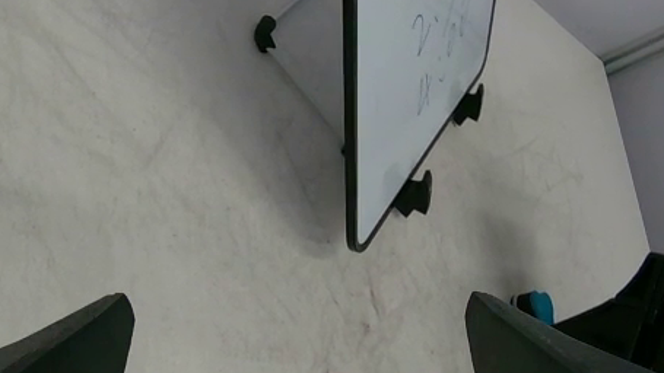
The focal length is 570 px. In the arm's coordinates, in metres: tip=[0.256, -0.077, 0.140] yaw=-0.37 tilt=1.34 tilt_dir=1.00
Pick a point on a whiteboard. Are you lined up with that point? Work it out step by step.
Whiteboard: at (418, 28)
Where the gripper would land if it went straight down: (100, 369)
Gap right in the image: about 0.127 m
Gap up in the image: about 0.199 m
Image right, in the arm's axes = (cos(yaw), sin(yaw)) = (cos(-0.37), sin(-0.37)) = (0.932, -0.362)
Image up, in the arm's axes = (-sin(yaw), cos(yaw)) = (0.362, 0.932)
Move = gap right * image right + gap up * image up = 0.127 * (0.932, -0.362) + 0.199 * (0.362, 0.932) = (0.190, 0.139) m
Target = tip + move = (0.256, -0.077) + (0.190, 0.139) = (0.446, 0.062) m
Distance to move = sqrt(0.190^2 + 0.139^2) = 0.235 m
Lined up (within 0.02 m)? 0.235 >= 0.02, so no
